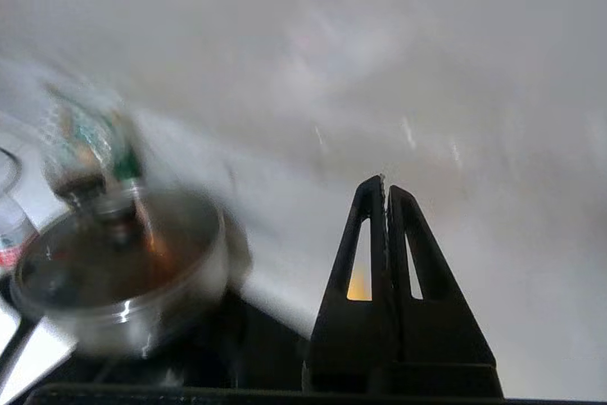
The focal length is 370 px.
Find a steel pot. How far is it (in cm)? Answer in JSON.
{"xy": [122, 271], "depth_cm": 47.2}
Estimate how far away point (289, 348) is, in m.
0.502
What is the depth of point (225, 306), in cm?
55.9
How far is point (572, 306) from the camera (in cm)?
38.0
